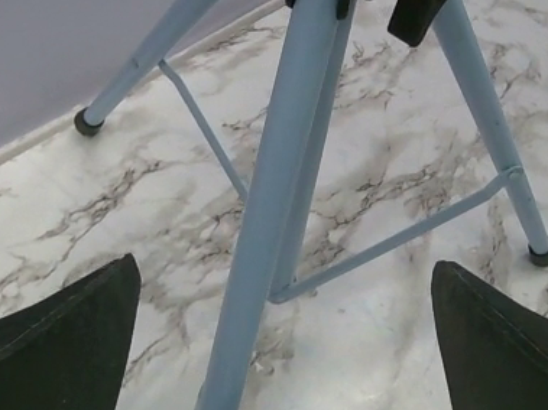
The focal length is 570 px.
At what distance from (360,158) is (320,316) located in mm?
146

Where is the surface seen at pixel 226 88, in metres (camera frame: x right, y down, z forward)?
(-0.040, -0.099, 0.487)

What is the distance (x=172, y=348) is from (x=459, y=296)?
253 mm

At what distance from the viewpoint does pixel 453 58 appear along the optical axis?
216mm

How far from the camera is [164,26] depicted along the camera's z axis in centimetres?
26.6

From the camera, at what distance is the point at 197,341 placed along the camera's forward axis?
35.0 centimetres

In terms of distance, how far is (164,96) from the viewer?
475 mm

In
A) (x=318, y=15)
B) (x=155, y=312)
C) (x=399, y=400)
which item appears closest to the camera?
(x=318, y=15)

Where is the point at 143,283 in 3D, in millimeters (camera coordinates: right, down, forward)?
(-83, 51, 370)

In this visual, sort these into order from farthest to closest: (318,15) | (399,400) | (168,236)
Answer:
(168,236) → (399,400) → (318,15)

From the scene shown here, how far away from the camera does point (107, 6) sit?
1.423 ft

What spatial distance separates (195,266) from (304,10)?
25.6 cm

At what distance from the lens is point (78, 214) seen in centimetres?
39.8

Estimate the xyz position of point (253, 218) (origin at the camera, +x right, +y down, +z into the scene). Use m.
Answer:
(-0.006, 0.004, 0.167)

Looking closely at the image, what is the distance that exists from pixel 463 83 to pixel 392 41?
1.125 ft

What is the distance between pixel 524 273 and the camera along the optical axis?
39.9 cm

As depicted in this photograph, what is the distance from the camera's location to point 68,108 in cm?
46.1

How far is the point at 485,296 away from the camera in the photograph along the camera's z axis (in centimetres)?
11.2

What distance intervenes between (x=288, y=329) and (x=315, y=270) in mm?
48

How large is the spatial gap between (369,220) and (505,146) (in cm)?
16.1

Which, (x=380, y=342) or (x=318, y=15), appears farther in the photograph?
(x=380, y=342)

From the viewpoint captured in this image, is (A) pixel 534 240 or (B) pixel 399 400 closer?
(B) pixel 399 400

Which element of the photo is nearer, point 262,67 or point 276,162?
point 276,162
